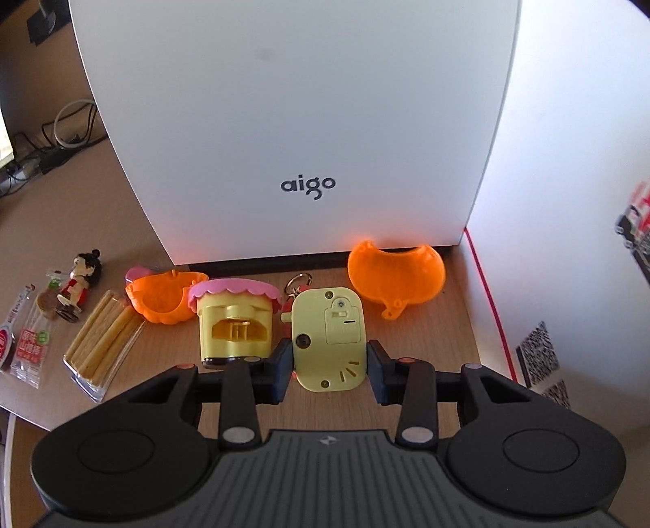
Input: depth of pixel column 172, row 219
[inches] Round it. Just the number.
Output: 7
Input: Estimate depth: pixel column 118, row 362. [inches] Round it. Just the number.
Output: 7
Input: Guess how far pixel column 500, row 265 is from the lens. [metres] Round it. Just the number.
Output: 0.14
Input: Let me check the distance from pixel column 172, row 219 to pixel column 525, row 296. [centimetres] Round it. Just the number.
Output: 20
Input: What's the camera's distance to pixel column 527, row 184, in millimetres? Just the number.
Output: 107
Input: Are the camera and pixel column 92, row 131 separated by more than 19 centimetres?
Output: yes
